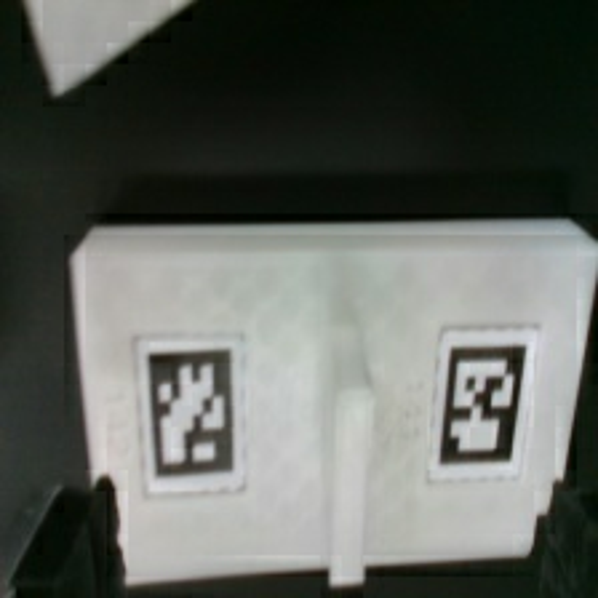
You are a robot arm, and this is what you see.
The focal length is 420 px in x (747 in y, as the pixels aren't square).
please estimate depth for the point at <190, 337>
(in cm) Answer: Looks like 9.3 cm.
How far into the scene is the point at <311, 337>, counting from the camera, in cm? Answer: Somewhere near 8.5 cm.
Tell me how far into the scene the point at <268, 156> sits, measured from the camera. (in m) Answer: 0.109 m or so.
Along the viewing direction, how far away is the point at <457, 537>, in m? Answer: Approximately 0.120 m.
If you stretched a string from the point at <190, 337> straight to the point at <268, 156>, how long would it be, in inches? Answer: Roughly 1.3 in in a straight line.
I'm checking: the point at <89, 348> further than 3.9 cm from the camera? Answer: yes
